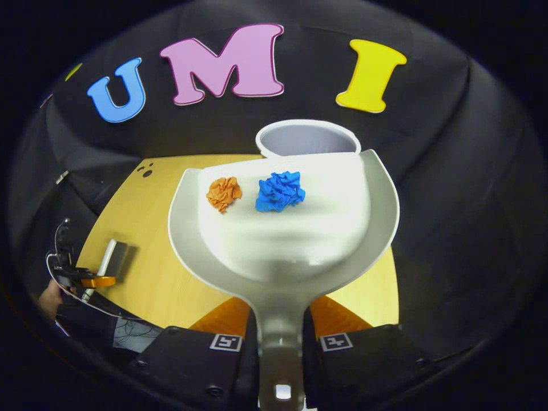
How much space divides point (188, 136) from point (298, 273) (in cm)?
55.3

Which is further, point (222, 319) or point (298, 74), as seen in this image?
point (298, 74)

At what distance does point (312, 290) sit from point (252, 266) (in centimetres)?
5.8

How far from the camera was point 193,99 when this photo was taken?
0.358m

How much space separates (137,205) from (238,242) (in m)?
0.500

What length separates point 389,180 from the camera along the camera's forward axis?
12.8 centimetres

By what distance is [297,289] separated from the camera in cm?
12.2

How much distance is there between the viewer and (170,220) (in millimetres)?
148

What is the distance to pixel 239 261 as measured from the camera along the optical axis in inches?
5.97

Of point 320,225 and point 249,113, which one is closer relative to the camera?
point 320,225

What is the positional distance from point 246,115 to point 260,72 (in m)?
0.144

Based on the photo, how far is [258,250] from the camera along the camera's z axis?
154mm

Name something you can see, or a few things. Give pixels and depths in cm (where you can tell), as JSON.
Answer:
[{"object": "orange paper ball", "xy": [223, 193], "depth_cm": 17.9}, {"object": "garbage bin", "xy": [306, 138]}, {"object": "dustpan", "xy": [283, 251], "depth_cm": 15.0}, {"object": "blue paper ball", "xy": [280, 191], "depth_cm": 16.8}]

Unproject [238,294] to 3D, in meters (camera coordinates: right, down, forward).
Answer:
(-0.025, 0.070, 0.112)

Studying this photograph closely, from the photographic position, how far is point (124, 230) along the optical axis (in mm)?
403

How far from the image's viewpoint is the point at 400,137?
0.397 metres

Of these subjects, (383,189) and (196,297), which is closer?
(383,189)

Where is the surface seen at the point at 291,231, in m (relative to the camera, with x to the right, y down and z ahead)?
(0.016, 0.026, 0.157)
